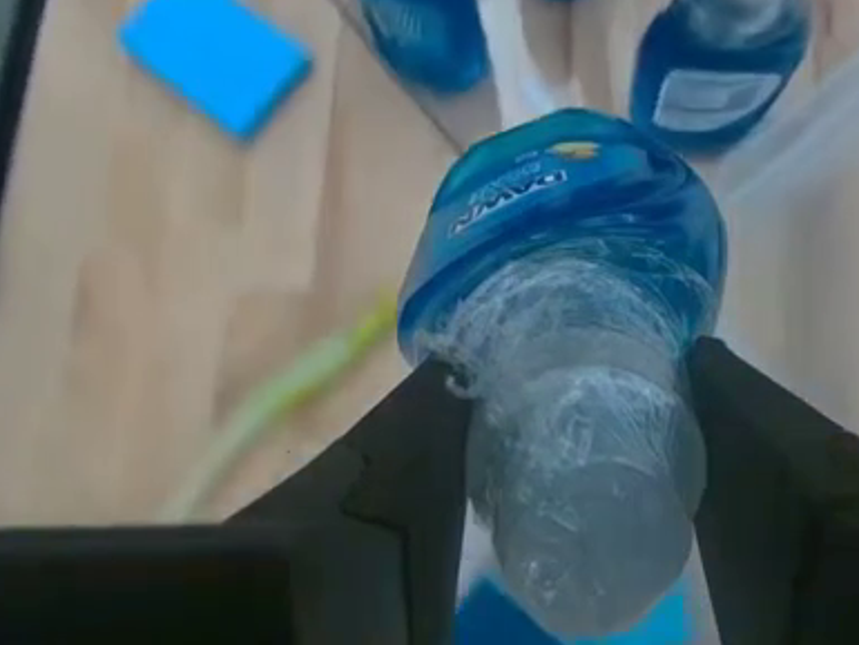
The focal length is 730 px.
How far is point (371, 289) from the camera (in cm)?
39.7
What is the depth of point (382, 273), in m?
0.398
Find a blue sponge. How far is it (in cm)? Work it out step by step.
Pixel: (233, 65)
Opposite edges: (181, 93), (246, 8)
Size in pixels = sqrt((246 - 181)^2 + (93 - 8)^2) = 107 px
Real size: about 6.3 cm
Distance = focal length * real size / size in pixels = 730 * 6.3 / 107 = 43.0 cm
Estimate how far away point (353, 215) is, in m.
0.407
